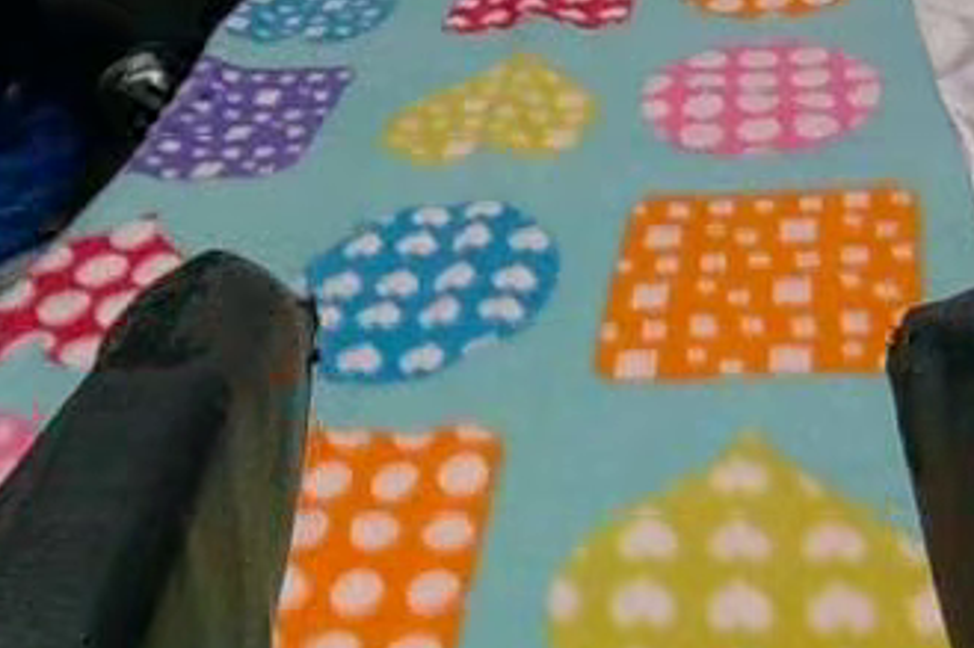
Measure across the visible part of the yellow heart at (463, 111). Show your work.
True size ≈ 11.8 cm
Edge pixels: (392, 119), (589, 97)
Apparent size = √((589 − 392)² + (119 − 97)²) = 198 px
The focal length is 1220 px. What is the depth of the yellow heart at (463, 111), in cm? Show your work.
Depth = focal length × true size ÷ apparent size = 1220 × 11.8 ÷ 198 = 72.7 cm
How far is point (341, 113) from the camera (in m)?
0.744
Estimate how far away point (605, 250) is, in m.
0.576
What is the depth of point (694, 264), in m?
0.555
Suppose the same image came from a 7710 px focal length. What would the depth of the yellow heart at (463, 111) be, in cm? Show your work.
Depth = focal length × true size ÷ apparent size = 7710 × 11.8 ÷ 198 = 459.5 cm
